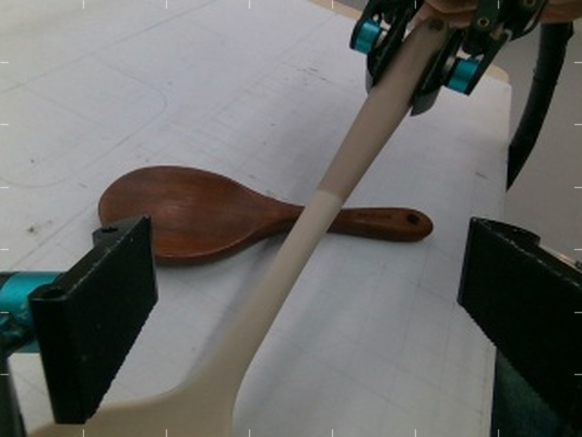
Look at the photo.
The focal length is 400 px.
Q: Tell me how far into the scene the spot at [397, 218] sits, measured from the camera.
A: That's 27.1 centimetres.
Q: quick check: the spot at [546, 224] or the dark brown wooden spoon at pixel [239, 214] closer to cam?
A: The dark brown wooden spoon at pixel [239, 214] is nearer the lens.
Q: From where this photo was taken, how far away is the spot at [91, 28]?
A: It's about 37.0 centimetres away.
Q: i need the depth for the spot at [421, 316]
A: That's 23.8 centimetres.
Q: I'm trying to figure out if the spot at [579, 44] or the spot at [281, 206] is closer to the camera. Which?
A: The spot at [281, 206], by the look of it.
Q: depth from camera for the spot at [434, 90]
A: About 20.2 centimetres from the camera.
